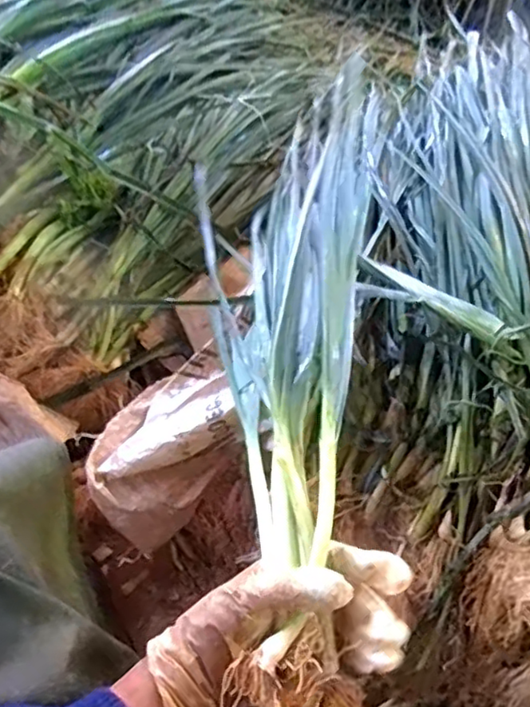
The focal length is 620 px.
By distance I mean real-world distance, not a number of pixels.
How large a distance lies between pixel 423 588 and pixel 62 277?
590 millimetres

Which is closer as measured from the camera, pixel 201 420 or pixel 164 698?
pixel 164 698

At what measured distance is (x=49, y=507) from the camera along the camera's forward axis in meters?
0.484

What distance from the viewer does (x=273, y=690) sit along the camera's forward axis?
340 mm

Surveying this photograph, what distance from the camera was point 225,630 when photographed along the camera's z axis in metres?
0.360

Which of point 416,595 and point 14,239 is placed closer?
point 416,595

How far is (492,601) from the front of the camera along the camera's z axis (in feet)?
1.600

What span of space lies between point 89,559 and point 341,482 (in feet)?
1.166

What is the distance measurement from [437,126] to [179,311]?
409mm

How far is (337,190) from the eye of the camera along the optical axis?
2.637 feet

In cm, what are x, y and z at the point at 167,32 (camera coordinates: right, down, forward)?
(-15.4, -50.3, 102.5)

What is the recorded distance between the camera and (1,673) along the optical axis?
34.0 cm

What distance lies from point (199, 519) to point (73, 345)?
0.267 meters

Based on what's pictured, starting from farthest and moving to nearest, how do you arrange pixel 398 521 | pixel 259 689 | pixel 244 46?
pixel 244 46
pixel 398 521
pixel 259 689

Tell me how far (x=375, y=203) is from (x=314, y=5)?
1015 millimetres

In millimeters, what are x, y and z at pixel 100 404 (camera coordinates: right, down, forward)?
(-207, 66, 778)

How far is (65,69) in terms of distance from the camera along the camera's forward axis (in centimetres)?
90.7

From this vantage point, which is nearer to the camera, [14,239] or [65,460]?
[65,460]

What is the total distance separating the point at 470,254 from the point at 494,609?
340mm

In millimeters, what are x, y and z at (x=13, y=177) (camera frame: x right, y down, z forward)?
(-329, -228, 832)

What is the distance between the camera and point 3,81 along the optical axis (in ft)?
2.821

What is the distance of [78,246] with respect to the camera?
2.745 feet

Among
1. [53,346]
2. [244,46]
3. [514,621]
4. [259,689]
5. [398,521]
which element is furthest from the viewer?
[244,46]
